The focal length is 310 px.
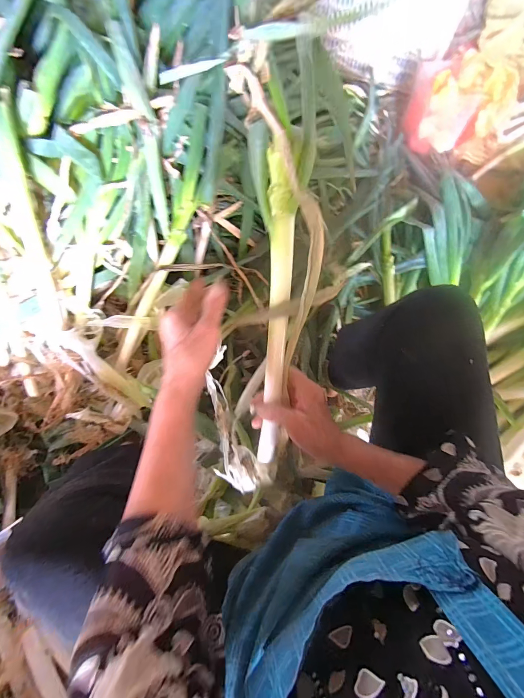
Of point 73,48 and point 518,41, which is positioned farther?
point 518,41

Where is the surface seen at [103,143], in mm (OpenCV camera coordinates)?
(-290, -376, 568)

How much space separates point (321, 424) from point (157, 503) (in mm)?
188

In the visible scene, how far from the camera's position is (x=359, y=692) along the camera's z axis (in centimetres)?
18.1

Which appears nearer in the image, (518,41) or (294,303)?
(294,303)

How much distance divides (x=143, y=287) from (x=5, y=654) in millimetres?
617

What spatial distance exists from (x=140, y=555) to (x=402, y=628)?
193 millimetres

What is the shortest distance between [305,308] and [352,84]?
38.70 inches

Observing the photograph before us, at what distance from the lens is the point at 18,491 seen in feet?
2.279

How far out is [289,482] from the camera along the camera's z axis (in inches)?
20.14

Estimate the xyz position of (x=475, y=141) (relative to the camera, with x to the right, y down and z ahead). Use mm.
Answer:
(621, -605, 905)

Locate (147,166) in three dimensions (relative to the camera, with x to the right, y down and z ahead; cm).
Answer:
(-20.8, -33.2, 56.4)

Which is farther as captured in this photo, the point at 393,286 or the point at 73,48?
the point at 393,286

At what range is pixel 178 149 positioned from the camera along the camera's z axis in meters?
0.614

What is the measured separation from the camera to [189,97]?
0.592 meters

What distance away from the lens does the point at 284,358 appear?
385mm

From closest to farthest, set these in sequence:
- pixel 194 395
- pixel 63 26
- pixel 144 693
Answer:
pixel 144 693
pixel 194 395
pixel 63 26

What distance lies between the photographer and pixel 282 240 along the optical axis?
0.357m

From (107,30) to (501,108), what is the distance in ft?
3.201

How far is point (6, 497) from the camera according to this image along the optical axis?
0.659 m

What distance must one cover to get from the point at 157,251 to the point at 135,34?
39.3 cm

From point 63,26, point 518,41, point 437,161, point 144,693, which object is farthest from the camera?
point 518,41

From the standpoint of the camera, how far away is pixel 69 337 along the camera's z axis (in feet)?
1.935
